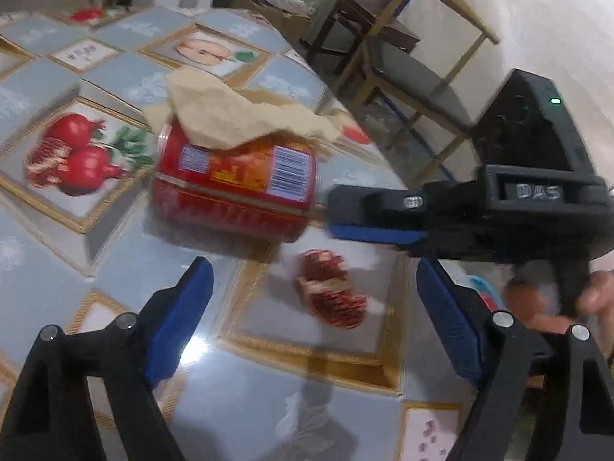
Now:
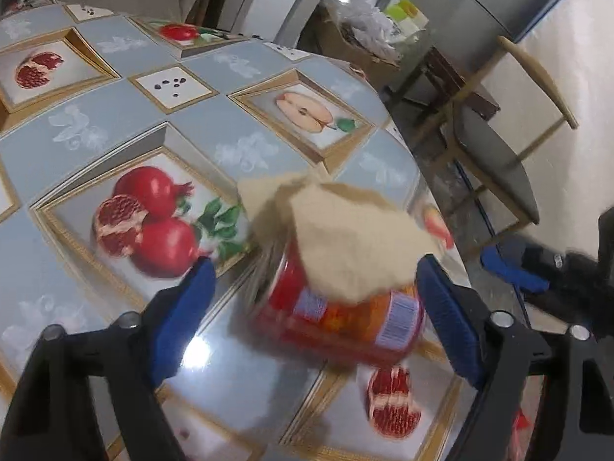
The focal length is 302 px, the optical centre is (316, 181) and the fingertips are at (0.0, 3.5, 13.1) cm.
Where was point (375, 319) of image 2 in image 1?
[262, 171]
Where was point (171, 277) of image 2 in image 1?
[91, 192]
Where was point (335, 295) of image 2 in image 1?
[212, 144]
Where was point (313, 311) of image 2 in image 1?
[197, 164]
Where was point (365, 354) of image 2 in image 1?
[263, 213]
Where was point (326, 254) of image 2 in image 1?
[197, 108]
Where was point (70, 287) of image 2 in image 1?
[8, 221]
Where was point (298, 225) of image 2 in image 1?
[173, 93]
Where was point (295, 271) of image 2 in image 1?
[177, 134]
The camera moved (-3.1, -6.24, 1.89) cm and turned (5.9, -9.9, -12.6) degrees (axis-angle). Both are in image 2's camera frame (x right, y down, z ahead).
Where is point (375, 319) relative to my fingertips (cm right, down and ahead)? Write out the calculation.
In image 1: (262, 171)
Lens distortion: too large to triangulate
Estimated depth ≈ 14.1 cm
Right of the camera ≈ 3.0 cm
Down from the camera ≈ 7.1 cm
From the fingertips = (right, down, depth) − fingertips = (3.0, 7.1, 14.1) − (0.0, 3.5, 13.1) = (3.0, 3.6, 1.0) cm
Would the fingertips close on that exact spot? no
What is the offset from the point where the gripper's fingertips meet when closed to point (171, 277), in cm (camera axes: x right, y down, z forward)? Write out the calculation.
In image 1: (91, 192)
Lens distortion: too large to triangulate
Estimated depth ≈ 15.9 cm
Right of the camera ≈ -8.7 cm
Down from the camera ≈ 5.7 cm
From the fingertips = (right, down, depth) − fingertips = (-8.7, 5.7, 15.9) − (0.0, 3.5, 13.1) = (-8.7, 2.2, 2.8) cm
Would the fingertips close on that exact spot? no
